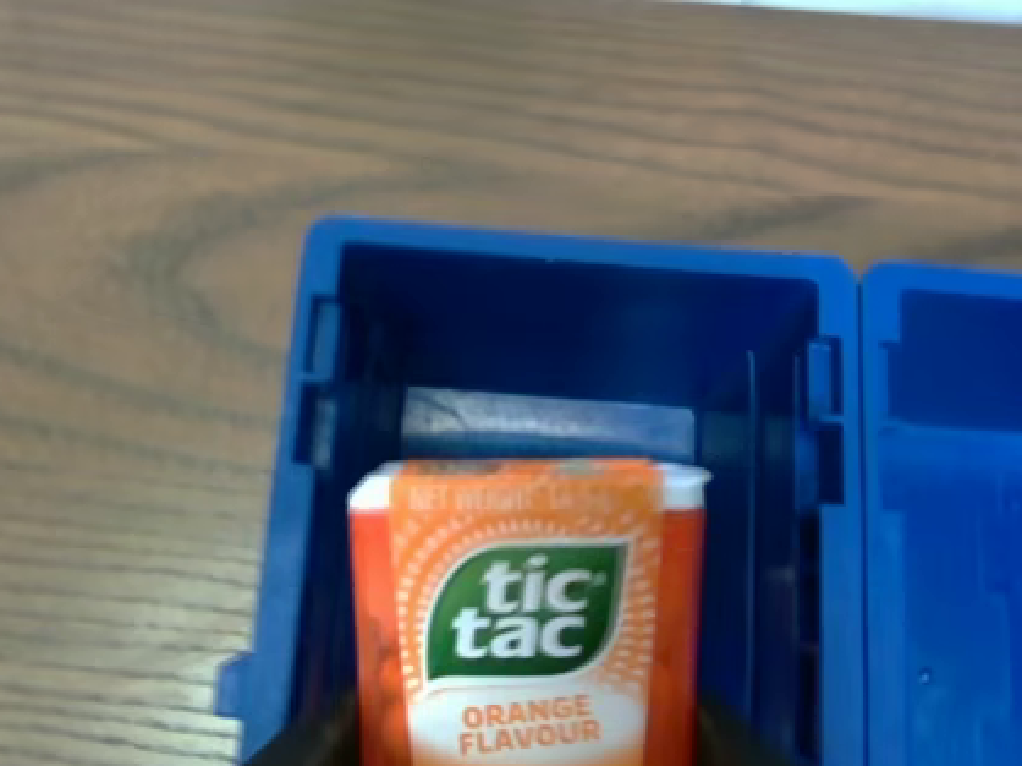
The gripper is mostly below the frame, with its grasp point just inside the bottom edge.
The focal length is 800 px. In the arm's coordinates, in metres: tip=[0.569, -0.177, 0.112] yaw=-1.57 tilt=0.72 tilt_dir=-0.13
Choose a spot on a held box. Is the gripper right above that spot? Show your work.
Held box: at (526, 622)
Spot straight below the gripper: (510, 736)
Offset right in the image ≈ 0.001 m
Offset up in the image ≈ 0.013 m
Image right, in the arm's axes = (cos(yaw), sin(yaw)) = (cos(-1.57), sin(-1.57)) = (0.001, -1.000)
Image up, in the arm's axes = (-sin(yaw), cos(yaw)) = (1.000, 0.001)
Move = offset right × image right + offset up × image up = 0.001 × (0.001, -1.000) + 0.013 × (1.000, 0.001) = (0.013, -0.001) m
New position = tip + move = (0.569, -0.177) + (0.013, -0.001) = (0.582, -0.178) m
Distance to move = √(0.013² + (-0.001)²) = 0.013 m
Lined up (within 0.02 m)? 0.013 < 0.02, so yes
